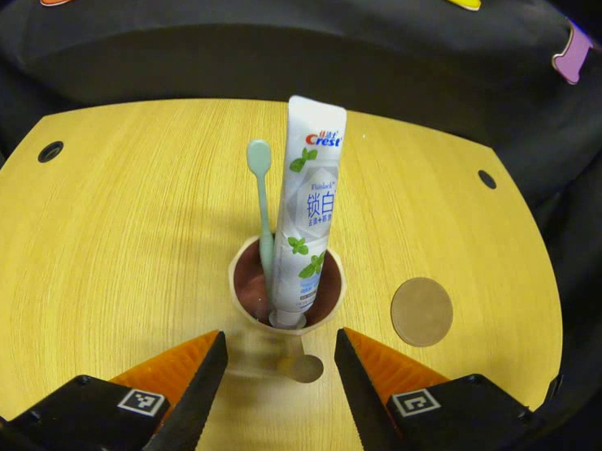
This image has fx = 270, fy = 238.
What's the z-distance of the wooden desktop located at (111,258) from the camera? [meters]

0.243 meters or so.

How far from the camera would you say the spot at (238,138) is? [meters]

Depth: 0.375 meters.

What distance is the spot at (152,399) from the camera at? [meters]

It's about 0.059 meters away.

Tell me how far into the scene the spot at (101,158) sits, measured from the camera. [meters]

Somewhere near 0.305 meters.

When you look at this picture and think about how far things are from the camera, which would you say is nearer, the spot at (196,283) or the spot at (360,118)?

It looks like the spot at (196,283) is nearer.

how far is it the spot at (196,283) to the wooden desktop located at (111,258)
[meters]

The distance is about 0.114 meters.

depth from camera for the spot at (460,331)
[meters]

The spot at (460,331) sits about 0.295 meters away.

